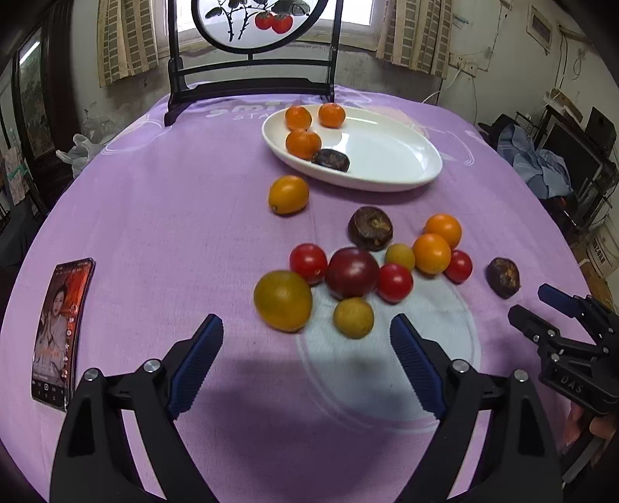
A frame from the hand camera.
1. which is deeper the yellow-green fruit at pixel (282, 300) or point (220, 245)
Point (220, 245)
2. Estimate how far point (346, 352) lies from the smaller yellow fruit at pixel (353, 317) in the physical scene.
Roughly 2.8 cm
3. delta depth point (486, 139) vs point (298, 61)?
Roughly 55.3 cm
